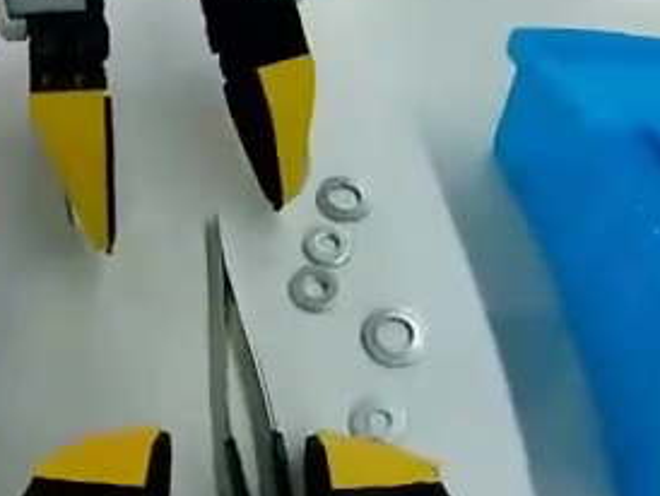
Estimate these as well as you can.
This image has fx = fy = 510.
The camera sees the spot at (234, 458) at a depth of 13 cm.
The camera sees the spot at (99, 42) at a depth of 12 cm.
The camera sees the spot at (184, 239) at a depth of 17 cm.
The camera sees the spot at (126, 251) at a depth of 16 cm.
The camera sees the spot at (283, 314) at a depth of 16 cm.
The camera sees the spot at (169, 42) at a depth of 23 cm.
